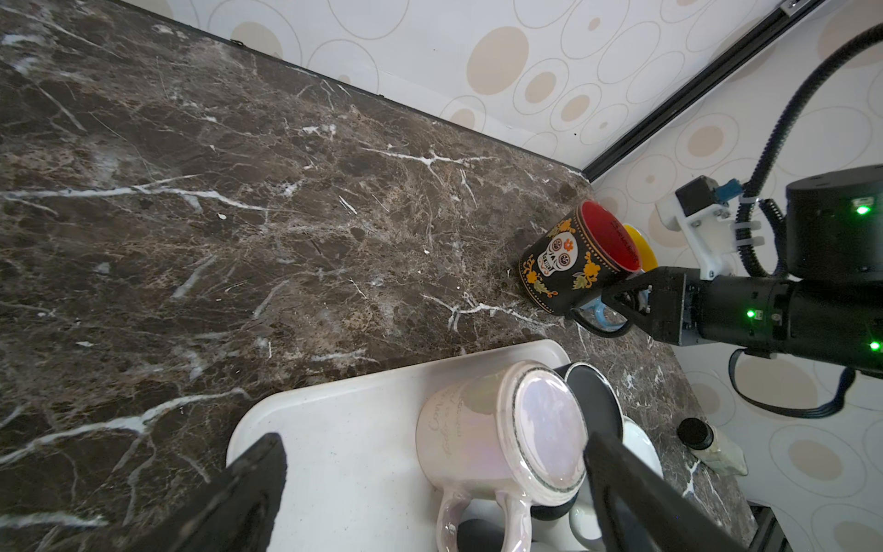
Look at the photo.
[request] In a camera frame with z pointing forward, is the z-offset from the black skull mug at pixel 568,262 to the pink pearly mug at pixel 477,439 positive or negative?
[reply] Negative
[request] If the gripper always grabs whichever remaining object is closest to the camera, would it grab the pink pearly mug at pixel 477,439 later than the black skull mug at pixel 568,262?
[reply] No
